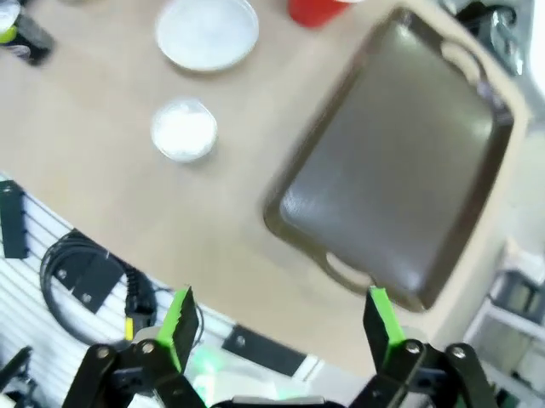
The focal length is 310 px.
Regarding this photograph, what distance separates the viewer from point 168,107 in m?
0.340

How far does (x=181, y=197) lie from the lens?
1.157 ft

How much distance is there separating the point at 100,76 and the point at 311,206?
12.44 inches

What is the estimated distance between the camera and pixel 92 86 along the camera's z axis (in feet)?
1.052

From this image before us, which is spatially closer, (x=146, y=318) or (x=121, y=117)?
(x=121, y=117)

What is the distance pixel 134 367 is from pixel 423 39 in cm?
51.5

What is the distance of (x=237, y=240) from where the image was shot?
14.48 inches

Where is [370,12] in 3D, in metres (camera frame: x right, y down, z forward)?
(0.138, -0.291, 0.374)

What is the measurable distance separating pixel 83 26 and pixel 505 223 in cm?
192.9

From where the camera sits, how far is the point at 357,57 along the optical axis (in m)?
0.374

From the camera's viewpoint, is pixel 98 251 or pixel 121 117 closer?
pixel 121 117

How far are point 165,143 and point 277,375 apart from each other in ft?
1.603

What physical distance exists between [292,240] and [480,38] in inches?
62.85

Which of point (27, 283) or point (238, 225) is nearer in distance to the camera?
point (238, 225)

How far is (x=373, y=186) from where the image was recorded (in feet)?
1.277

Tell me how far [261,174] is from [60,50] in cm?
33.1

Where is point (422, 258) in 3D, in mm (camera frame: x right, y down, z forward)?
(213, 70, 413)

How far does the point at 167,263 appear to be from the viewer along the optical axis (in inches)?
14.02

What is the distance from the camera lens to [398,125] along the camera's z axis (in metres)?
0.389

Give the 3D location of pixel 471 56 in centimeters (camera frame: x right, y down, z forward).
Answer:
(31.1, -24.6, 38.1)

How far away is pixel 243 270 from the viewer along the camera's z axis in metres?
0.372
